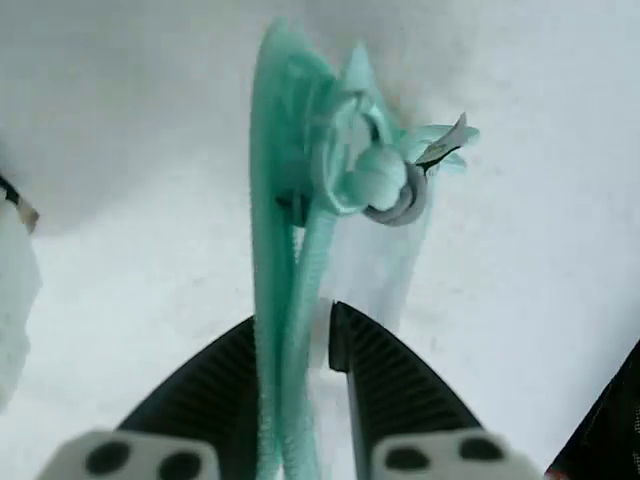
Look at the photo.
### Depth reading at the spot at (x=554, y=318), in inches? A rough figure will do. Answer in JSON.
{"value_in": 13}

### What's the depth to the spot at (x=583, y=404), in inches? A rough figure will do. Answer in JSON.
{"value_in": 14}

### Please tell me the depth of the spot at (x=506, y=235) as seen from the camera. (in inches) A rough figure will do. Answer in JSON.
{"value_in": 11}

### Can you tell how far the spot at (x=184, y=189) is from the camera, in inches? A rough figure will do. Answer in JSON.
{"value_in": 8}

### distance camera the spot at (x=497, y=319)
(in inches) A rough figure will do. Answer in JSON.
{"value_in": 12}

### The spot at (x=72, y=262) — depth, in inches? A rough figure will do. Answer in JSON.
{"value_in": 8}

